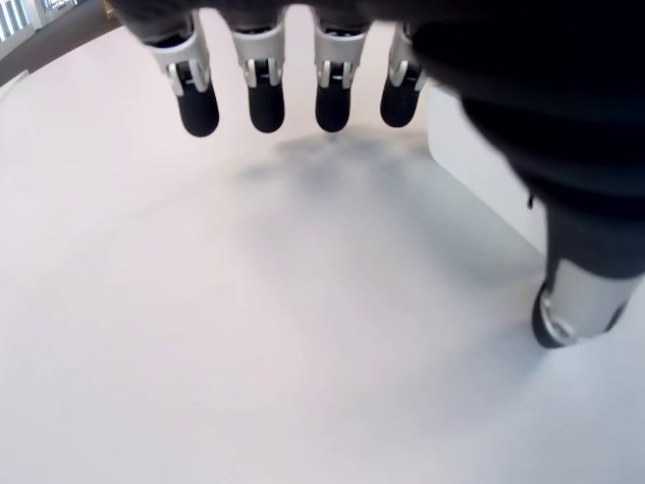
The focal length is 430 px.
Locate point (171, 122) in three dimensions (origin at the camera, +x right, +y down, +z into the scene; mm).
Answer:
(-77, -61, 203)

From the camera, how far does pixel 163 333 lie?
4.28 inches

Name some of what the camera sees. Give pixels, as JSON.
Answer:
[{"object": "charger", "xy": [483, 170]}]

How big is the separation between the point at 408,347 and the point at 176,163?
0.125 metres

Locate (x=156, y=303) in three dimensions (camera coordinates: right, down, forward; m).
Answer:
(-0.049, 0.018, 0.117)

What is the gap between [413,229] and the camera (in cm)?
12.0

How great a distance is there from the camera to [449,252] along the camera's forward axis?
0.112 metres

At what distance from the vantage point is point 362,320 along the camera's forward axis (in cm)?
10.2

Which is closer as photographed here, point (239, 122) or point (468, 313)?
point (468, 313)

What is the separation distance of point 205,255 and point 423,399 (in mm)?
78

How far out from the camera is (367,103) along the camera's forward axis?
0.581ft

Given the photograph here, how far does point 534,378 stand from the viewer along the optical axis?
0.082 m

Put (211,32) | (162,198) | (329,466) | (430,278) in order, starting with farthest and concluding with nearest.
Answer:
1. (211,32)
2. (162,198)
3. (430,278)
4. (329,466)

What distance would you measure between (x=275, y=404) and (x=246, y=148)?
11.0cm

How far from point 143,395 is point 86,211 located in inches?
3.96

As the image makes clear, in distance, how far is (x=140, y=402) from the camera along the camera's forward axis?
94mm

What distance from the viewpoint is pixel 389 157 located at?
0.480 ft
